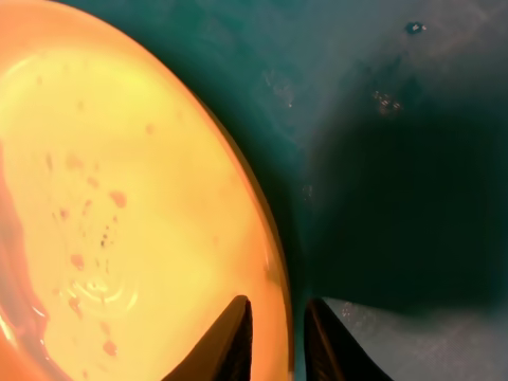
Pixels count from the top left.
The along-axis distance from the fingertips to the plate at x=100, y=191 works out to 1.7 inches.
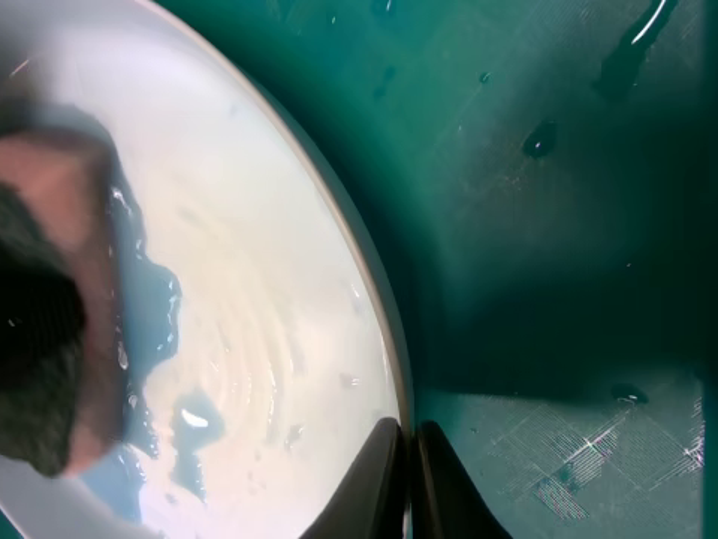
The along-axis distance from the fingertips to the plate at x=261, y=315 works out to 1.3 inches.
